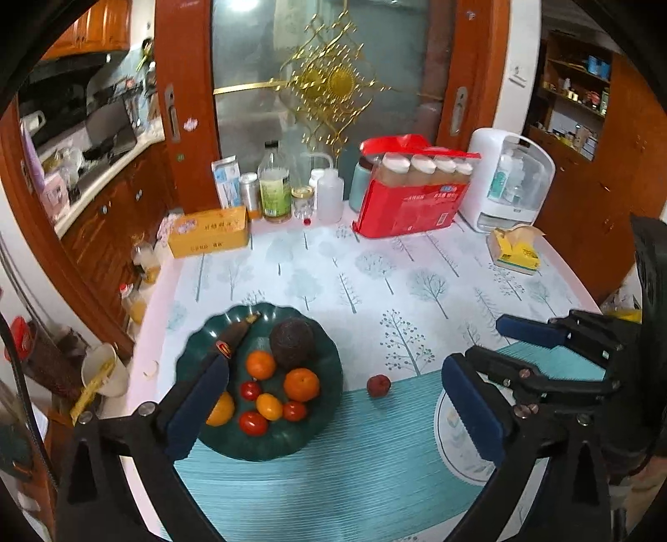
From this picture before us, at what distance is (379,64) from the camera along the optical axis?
0.446 meters

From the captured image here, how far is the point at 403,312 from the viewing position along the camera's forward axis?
1.422ft

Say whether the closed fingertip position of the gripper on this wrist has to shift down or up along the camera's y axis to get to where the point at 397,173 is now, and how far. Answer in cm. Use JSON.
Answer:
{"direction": "up", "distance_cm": 23.9}

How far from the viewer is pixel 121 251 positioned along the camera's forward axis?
111.9cm

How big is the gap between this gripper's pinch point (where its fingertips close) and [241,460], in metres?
0.227

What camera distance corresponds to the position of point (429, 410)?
314 mm

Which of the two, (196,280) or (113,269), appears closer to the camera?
(196,280)

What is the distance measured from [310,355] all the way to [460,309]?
29.0 centimetres

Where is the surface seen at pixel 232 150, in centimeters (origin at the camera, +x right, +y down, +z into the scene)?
(-24.6, -32.8, 54.0)

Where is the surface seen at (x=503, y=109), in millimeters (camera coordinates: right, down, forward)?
(524, -532, 514)

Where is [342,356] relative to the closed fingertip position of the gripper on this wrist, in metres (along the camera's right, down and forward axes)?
(0.015, 0.075, 0.240)

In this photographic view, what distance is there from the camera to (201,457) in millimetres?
247

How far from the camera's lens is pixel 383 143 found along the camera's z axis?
0.419 meters

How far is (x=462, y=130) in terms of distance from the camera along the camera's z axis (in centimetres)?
58.7

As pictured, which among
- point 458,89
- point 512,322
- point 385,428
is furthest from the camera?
point 458,89

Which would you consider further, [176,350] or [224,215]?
[224,215]

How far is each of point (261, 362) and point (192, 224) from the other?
37.5 cm

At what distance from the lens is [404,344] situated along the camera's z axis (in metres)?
0.390

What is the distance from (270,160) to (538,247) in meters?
0.812

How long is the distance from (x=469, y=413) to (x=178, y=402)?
0.105 m

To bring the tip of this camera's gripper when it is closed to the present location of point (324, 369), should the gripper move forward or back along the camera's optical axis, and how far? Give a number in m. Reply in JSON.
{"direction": "forward", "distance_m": 0.210}

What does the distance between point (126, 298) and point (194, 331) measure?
43.54 inches

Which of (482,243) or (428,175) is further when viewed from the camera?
(482,243)

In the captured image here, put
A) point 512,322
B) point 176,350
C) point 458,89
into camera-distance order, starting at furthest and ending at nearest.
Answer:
1. point 458,89
2. point 176,350
3. point 512,322

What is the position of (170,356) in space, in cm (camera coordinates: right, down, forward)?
(-26.3, 11.9, 34.4)

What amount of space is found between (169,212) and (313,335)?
2.111 meters

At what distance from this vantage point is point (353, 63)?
1.434 ft
